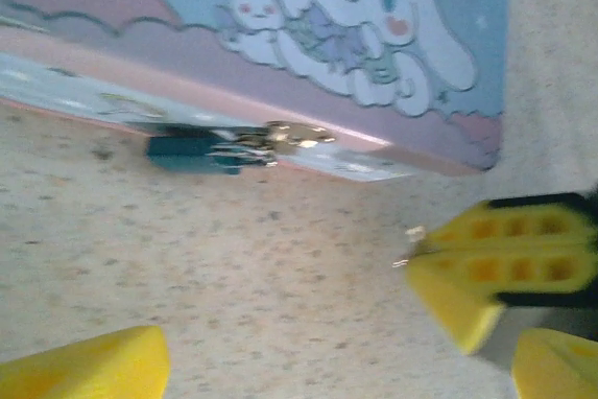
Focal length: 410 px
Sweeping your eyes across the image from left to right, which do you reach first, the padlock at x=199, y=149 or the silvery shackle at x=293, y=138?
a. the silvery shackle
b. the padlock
b.
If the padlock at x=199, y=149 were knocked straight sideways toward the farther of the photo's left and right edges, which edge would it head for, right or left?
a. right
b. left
a.
